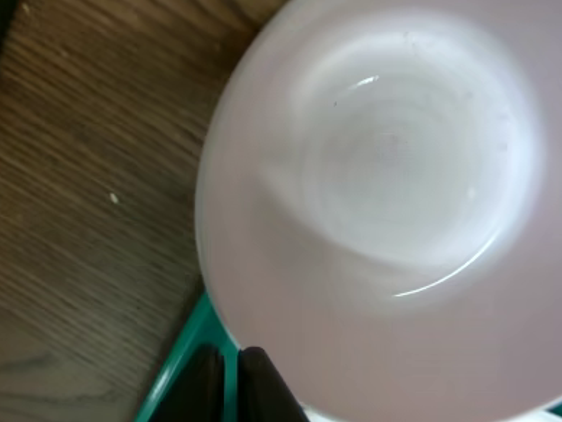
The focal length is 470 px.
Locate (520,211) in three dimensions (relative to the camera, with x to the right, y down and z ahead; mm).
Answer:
(76, 0, 158)

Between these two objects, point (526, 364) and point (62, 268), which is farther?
point (62, 268)

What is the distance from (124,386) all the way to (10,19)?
0.476 feet

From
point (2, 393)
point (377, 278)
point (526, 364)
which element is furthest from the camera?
point (2, 393)

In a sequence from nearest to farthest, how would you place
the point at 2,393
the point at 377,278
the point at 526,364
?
the point at 526,364 < the point at 377,278 < the point at 2,393

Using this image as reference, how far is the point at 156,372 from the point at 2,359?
6.6cm

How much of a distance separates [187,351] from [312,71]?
108 millimetres

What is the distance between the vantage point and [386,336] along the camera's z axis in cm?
15.2

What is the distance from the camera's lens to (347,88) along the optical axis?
151 mm

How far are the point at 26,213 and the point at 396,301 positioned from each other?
13.8 centimetres

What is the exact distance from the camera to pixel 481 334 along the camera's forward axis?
5.93 inches

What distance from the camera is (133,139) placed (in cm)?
16.4

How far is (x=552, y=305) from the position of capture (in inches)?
5.80

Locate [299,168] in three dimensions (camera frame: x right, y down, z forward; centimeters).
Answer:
(0.6, -1.4, 15.5)

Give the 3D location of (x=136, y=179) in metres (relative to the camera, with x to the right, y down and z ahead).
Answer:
(-0.053, -0.011, 0.167)

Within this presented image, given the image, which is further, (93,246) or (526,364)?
(93,246)

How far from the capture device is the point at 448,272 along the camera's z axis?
0.536ft

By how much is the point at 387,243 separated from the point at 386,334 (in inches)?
1.18

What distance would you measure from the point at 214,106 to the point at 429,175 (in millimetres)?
76

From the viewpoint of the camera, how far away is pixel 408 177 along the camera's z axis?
0.521 ft

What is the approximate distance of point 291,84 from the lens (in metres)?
0.146

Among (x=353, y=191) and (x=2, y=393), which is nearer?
(x=353, y=191)

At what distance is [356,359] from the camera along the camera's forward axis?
14.4 centimetres
